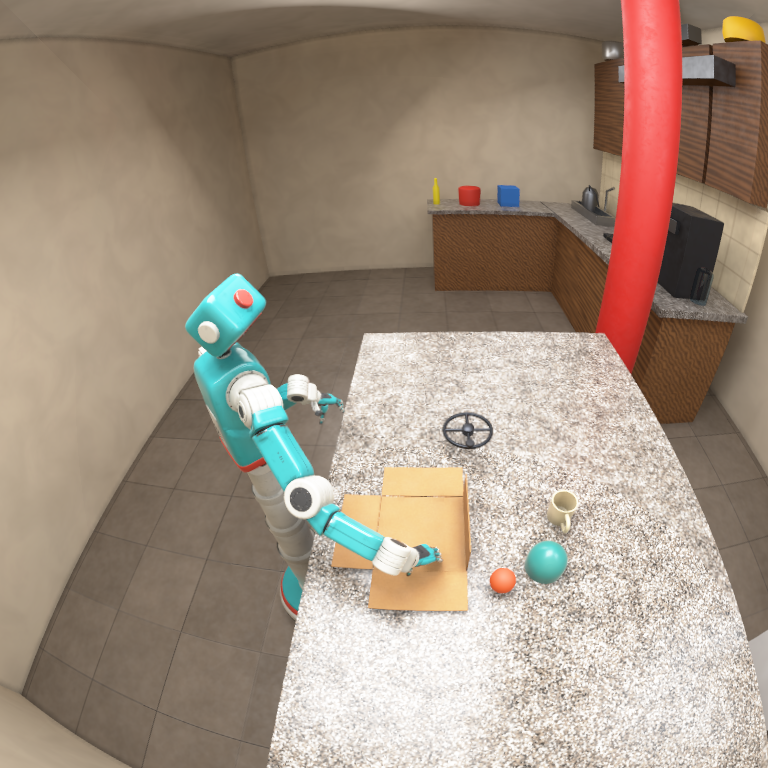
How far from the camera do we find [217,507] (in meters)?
2.135

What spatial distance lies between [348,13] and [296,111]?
57.30 inches

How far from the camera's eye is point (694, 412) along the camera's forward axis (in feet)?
7.327

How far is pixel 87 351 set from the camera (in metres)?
2.029

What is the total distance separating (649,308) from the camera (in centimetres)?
157.3

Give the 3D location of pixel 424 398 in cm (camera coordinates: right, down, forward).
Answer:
(13.8, 5.0, 133.8)

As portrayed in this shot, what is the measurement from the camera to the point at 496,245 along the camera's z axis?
3807 mm

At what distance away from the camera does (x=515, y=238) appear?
3.733 m

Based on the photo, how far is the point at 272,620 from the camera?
1581 millimetres

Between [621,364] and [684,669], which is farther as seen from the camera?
[621,364]

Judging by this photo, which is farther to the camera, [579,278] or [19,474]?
[579,278]

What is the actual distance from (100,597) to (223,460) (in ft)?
4.040

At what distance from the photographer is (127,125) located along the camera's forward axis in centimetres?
205.2

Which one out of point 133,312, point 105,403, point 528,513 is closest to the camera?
point 528,513

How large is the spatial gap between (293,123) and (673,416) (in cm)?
475.2

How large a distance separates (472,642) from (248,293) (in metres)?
0.875

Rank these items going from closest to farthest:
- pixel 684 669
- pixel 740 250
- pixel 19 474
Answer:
pixel 684 669 < pixel 19 474 < pixel 740 250

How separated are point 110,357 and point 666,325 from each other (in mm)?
3565

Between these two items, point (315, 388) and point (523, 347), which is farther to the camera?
point (523, 347)

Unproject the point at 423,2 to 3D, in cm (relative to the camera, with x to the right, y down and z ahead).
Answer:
(33.8, -326.4, 221.8)

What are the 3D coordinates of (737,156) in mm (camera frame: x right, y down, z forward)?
(2020, -1300, 1315)

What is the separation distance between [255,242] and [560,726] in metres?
5.129

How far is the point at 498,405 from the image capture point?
127.7cm
